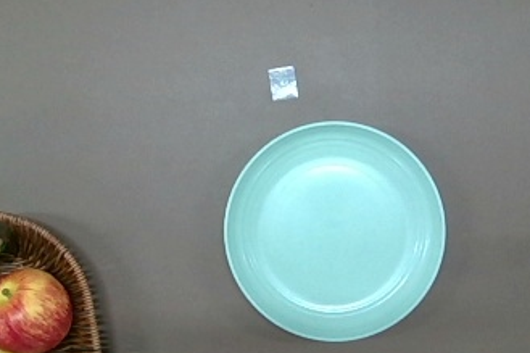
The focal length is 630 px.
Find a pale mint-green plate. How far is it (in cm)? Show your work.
Position in the image: (332, 216)
Edge pixels: (257, 153), (412, 308)
Size in the image = √((412 − 257)² + (308 − 153)²) = 219 px
Actual size ≈ 19.7 cm
Depth = focal length × actual size / size in the image = 630 × 19.7 / 219 = 56.7 cm
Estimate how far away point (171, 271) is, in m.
0.589
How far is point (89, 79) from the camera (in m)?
0.585
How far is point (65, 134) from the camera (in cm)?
58.7
